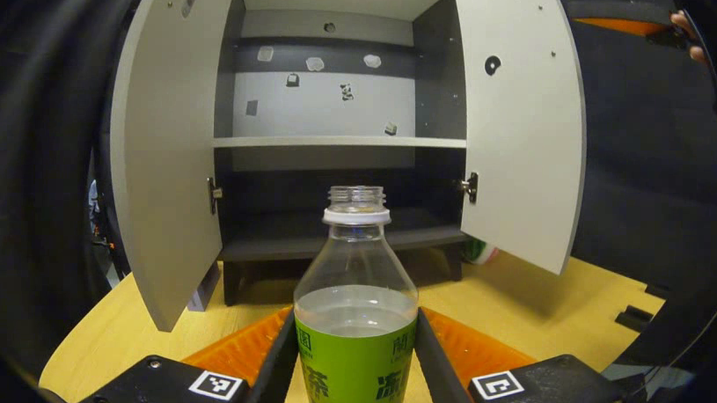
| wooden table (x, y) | 544,300 |
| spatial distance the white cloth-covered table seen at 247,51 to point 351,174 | No white cloth-covered table in view. |
